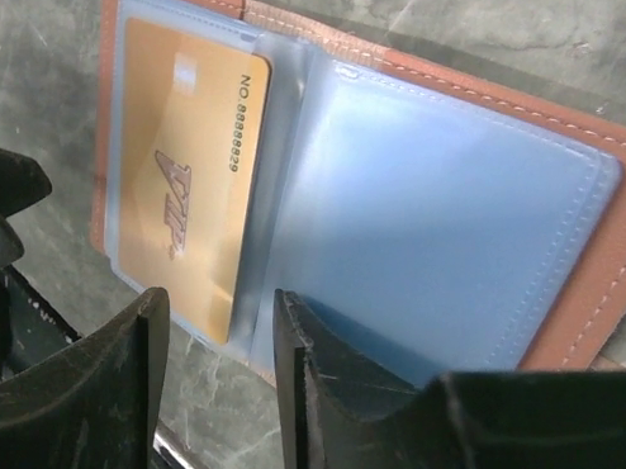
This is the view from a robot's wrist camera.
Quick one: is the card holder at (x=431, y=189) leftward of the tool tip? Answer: No
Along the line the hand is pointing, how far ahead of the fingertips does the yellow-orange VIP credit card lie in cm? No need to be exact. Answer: The forward offset of the yellow-orange VIP credit card from the gripper's fingertips along the approach axis is 4 cm.
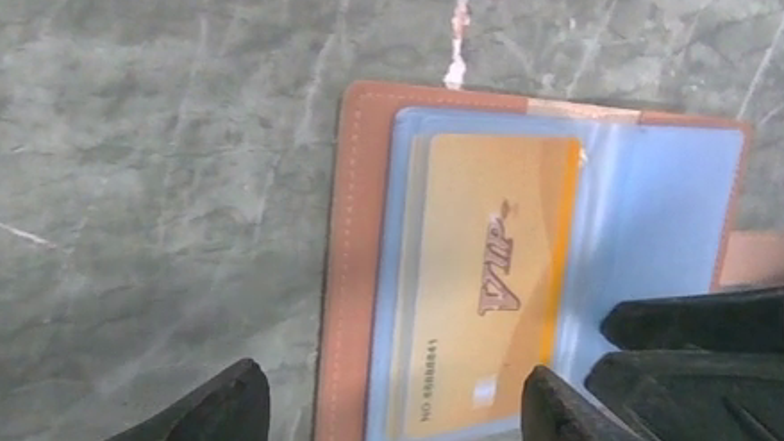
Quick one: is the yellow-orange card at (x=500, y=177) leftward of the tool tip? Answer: No
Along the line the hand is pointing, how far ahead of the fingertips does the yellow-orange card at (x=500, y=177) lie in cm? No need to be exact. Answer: The forward offset of the yellow-orange card at (x=500, y=177) from the gripper's fingertips along the approach axis is 8 cm.
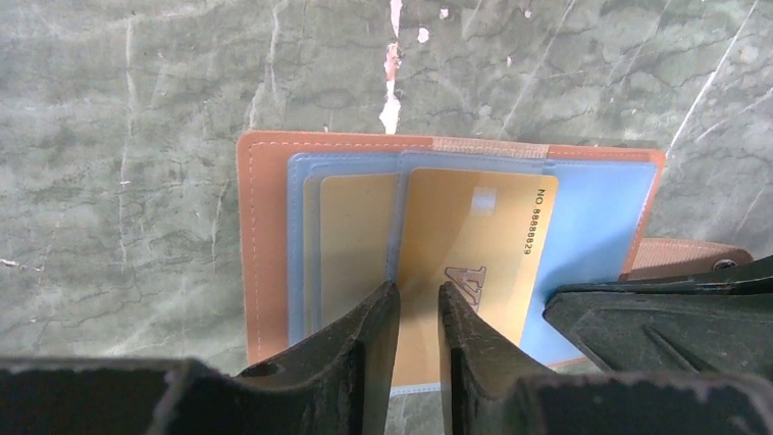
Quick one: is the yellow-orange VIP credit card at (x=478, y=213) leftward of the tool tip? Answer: No
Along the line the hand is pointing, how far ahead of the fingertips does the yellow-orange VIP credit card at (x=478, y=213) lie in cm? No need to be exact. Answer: The forward offset of the yellow-orange VIP credit card at (x=478, y=213) from the gripper's fingertips along the approach axis is 2 cm.
